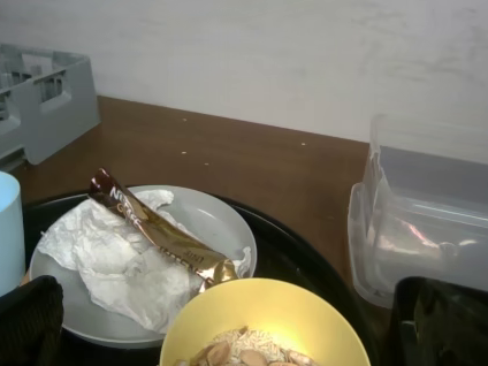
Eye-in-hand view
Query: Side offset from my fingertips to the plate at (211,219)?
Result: Left: 2.8 cm.
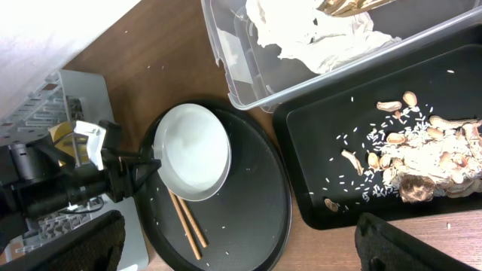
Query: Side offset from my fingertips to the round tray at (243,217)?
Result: Right: 0.7 cm.
